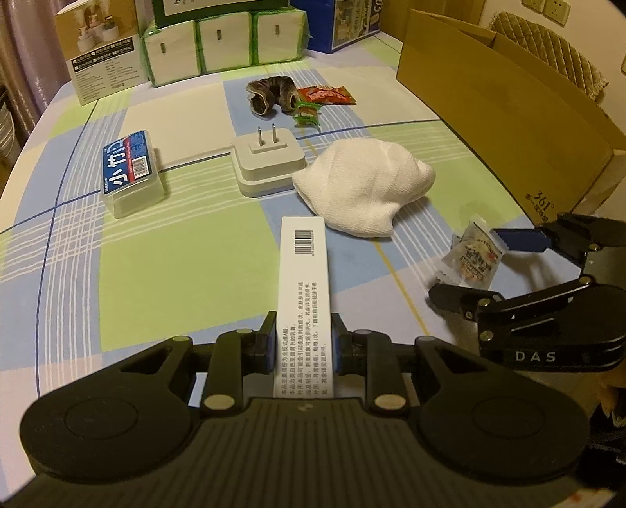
how much deeper in the frame is the spot at (232, 113) than the spot at (326, 403) -> about 10.1 inches
Guess how far the spot at (277, 131) is from the lens. -> about 10.2 inches
Find the depth of the spot at (512, 170). -> about 10.1 inches
What's the distance from my viewpoint to the spot at (324, 323)? -> about 5.2 inches
Need depth of the spot at (321, 382) from the camera. -> about 4.7 inches
Depth of the spot at (489, 51) from the viewer? -> about 8.5 inches
The spot at (326, 403) and the spot at (277, 131): distance? -> about 9.8 inches
Length of the straight line joining the spot at (321, 382) and the spot at (232, 113)? -> about 12.3 inches
